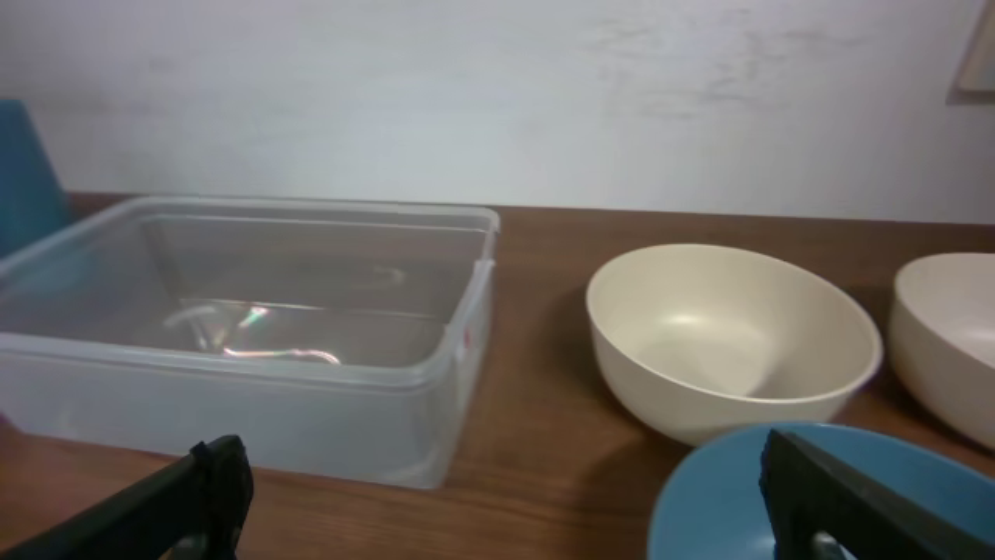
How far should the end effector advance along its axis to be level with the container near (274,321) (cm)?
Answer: 30.8 centimetres
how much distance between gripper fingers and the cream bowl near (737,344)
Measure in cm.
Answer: 34.2 centimetres
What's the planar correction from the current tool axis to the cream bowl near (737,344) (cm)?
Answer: 18.4 centimetres right and 13.3 centimetres down
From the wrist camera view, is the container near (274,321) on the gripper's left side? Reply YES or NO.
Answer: YES
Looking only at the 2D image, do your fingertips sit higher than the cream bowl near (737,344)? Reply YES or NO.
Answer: NO
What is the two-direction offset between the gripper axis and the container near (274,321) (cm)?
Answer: 19.2 centimetres left and 14.4 centimetres down
